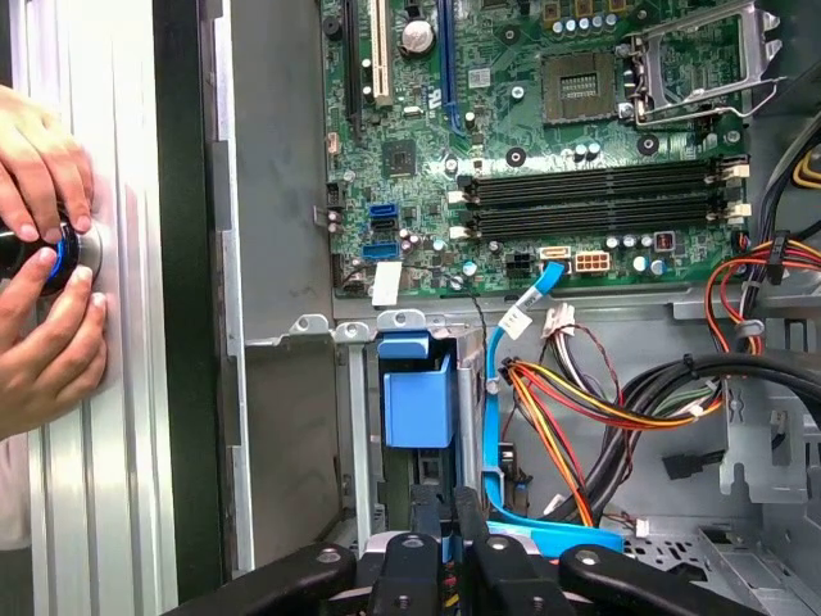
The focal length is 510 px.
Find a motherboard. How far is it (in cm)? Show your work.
Location: (500, 144)
Opposite edges: (326, 148), (744, 148)
Size in pixels = 744 - 326 = 418 px
Actual size: about 24.5 cm
Depth = focal length * actual size / size in pixels = 510 * 24.5 / 418 = 29.9 cm
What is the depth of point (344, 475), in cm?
34.1
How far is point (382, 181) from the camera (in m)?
0.322
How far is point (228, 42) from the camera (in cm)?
18.0
